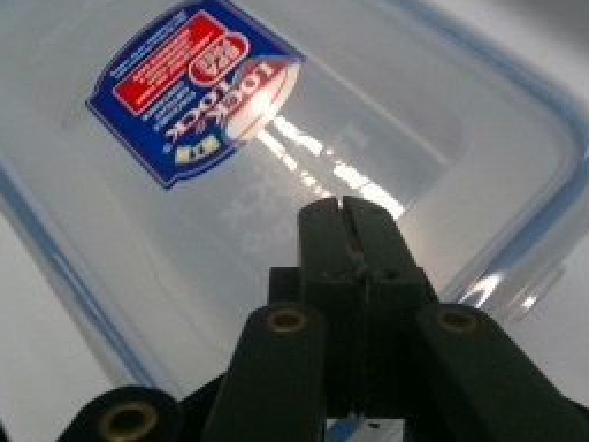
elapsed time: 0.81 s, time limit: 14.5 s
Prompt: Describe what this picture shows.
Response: A black gripper is positioned over a clear plastic Lock & Lock container with a blue edge and a blue and red label, resting on a pale surface.

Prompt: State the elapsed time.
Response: The elapsed time is 0.81 s.

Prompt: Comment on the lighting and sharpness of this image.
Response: The image is a little soft, with bright glare reflecting off the shiny plastic.

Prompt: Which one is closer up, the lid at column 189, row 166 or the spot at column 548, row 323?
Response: The lid at column 189, row 166

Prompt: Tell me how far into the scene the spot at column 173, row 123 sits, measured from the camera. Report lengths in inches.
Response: 5.3 inches

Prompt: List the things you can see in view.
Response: A black gripper, a clear plastic container with a blue edge, a blue and red label, and a pale surface.

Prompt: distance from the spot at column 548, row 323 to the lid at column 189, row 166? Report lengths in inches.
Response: 5.1 inches

